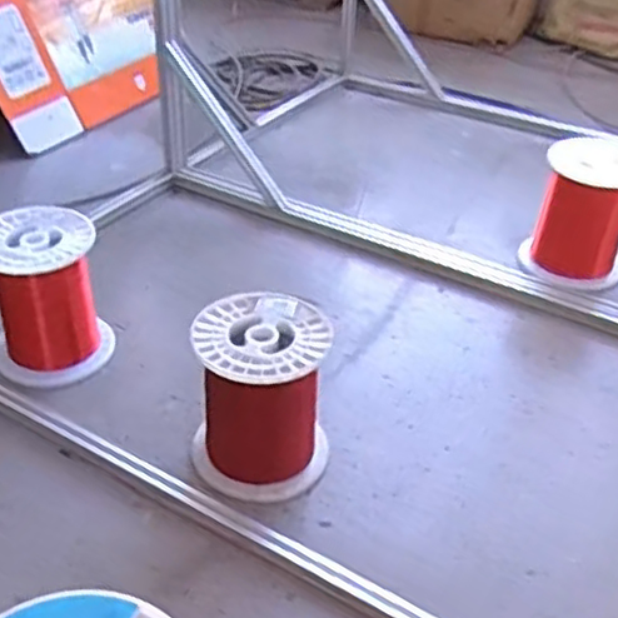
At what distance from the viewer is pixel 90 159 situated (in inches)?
82.13

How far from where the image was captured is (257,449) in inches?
46.04

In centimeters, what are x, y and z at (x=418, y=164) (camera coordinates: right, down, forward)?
(27.8, -36.5, 214.6)

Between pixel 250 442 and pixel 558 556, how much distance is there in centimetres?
45.9

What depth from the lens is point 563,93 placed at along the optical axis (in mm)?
2661

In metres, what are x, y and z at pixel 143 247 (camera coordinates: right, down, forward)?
(-0.368, -0.134, 1.787)

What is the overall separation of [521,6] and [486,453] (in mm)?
1944

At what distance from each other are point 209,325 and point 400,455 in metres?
0.374

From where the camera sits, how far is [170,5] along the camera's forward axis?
1.774 meters

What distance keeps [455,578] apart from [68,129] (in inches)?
62.59

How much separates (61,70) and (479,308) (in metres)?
1.292

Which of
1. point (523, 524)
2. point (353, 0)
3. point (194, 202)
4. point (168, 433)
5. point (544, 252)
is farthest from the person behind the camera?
point (353, 0)

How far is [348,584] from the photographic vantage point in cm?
105.6

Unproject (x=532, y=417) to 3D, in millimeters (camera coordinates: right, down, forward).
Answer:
(367, 181, 1344)

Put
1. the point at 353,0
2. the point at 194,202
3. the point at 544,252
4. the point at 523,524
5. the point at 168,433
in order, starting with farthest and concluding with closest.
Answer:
the point at 353,0 → the point at 194,202 → the point at 544,252 → the point at 168,433 → the point at 523,524

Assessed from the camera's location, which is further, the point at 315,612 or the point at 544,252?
the point at 544,252

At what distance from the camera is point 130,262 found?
69.05 inches

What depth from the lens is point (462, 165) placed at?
2.181m

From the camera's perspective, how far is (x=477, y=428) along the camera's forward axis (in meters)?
1.315

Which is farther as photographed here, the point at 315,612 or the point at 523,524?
the point at 523,524

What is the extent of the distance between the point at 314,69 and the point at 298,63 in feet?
0.240

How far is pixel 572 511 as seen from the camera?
1.195 meters

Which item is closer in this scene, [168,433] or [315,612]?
[315,612]
